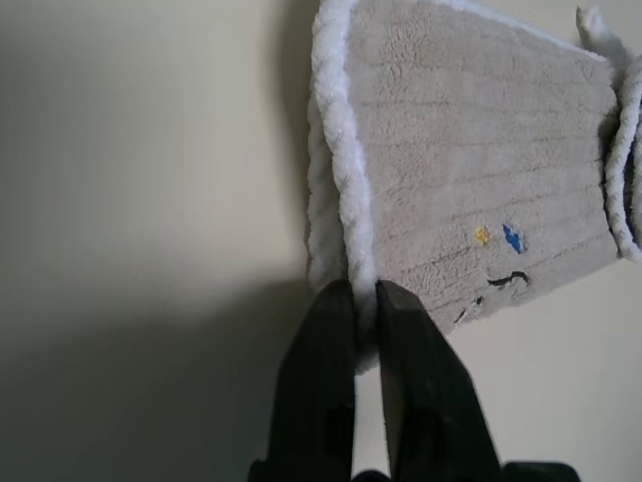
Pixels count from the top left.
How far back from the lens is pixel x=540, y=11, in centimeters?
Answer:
About 22 centimeters
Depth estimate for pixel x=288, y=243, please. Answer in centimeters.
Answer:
About 14 centimeters
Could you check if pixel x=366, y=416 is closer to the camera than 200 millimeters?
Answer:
Yep
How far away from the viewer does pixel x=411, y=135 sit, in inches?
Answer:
About 5 inches
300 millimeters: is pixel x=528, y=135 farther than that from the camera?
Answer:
Nope
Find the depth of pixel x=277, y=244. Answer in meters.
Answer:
About 0.14 meters
